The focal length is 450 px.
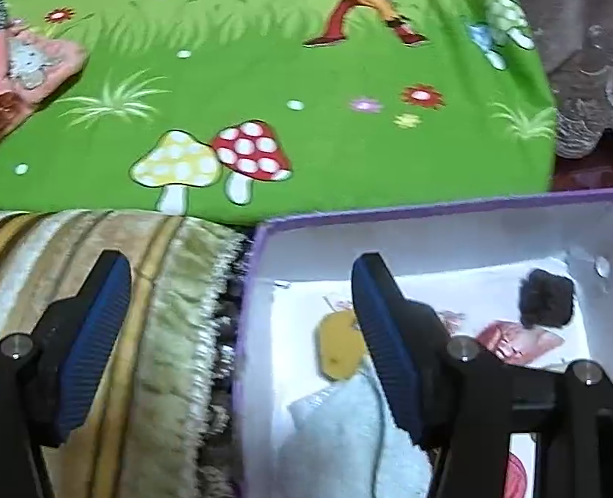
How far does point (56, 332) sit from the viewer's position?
0.082 m

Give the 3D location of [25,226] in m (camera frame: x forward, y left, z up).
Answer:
(0.224, 0.159, 0.006)

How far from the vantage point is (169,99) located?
13.40 inches

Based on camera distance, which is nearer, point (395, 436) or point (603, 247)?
point (395, 436)

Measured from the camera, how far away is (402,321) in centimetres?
9.6

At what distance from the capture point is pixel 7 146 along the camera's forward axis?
1.030ft

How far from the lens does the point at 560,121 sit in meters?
0.908

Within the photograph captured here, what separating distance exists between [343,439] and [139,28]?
40.7 cm

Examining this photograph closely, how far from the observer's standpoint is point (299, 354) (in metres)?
0.350

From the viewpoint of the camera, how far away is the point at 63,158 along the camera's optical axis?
31.1 centimetres

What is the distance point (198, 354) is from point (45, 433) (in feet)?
0.502

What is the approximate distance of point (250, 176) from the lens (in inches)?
12.18

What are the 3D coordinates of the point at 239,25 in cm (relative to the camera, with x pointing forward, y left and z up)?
(38.9, 6.1, 21.2)

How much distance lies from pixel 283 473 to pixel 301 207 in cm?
18.9

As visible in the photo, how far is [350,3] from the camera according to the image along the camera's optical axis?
41.0cm

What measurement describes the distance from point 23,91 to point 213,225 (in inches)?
8.35

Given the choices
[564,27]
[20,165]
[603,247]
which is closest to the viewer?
[20,165]

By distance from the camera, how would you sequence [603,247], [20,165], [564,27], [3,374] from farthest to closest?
[564,27] > [603,247] > [20,165] > [3,374]

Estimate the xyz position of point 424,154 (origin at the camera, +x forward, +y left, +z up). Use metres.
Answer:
(0.323, -0.088, 0.067)

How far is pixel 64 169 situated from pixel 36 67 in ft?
0.364

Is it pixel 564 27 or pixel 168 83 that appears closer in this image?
pixel 168 83

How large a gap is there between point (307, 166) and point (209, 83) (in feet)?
0.388

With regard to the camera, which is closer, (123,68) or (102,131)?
(102,131)
